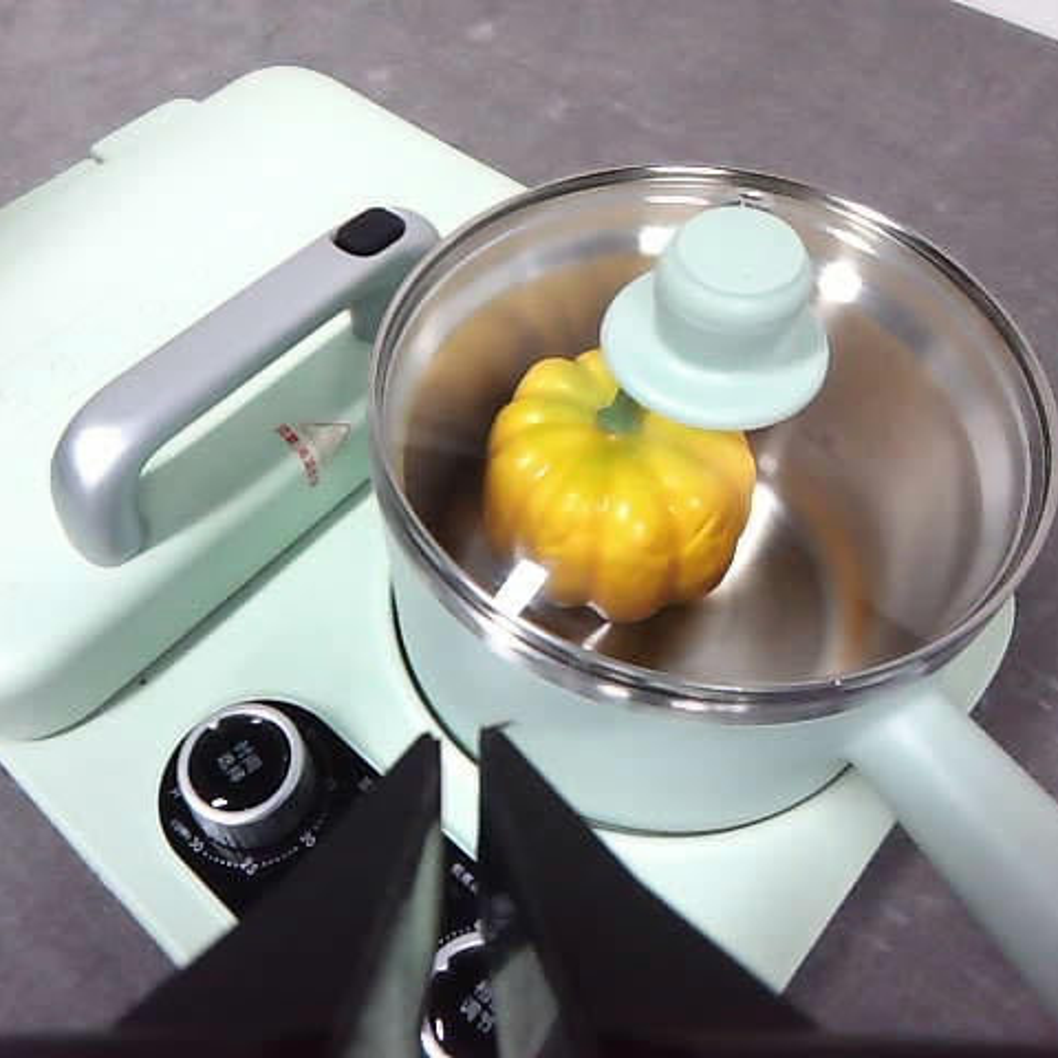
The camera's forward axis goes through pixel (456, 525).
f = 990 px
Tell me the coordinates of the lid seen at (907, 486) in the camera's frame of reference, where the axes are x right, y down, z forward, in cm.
(11.7, -1.0, 25.9)
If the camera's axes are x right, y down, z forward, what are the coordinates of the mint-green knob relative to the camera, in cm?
(5.2, -3.7, 20.1)
